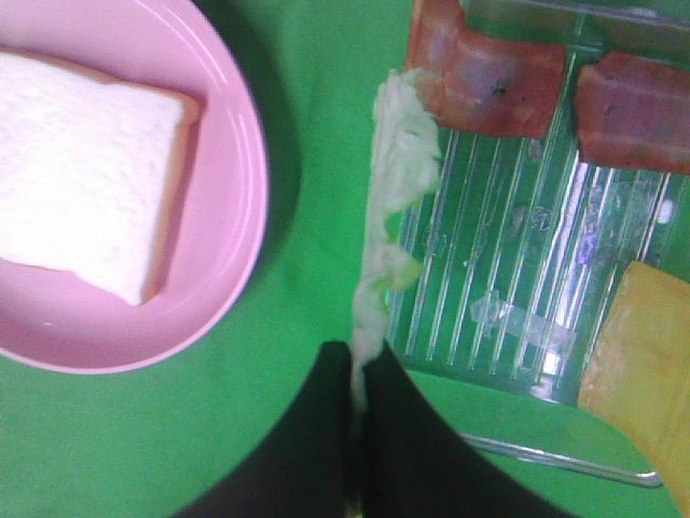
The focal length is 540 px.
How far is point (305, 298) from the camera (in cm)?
28.7
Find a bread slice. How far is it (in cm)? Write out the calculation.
Position in the image: (94, 145)
Endpoints: (57, 269), (101, 73)
Size in the image = sqrt((101 - 57)^2 + (269 - 73)^2) = 201 px
Actual size: about 9.8 cm
Depth = focal length * actual size / size in the image = 540 * 9.8 / 201 = 26.3 cm
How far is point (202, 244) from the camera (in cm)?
28.1
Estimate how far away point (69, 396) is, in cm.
32.0
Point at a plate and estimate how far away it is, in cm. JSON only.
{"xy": [60, 324], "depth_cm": 29.3}
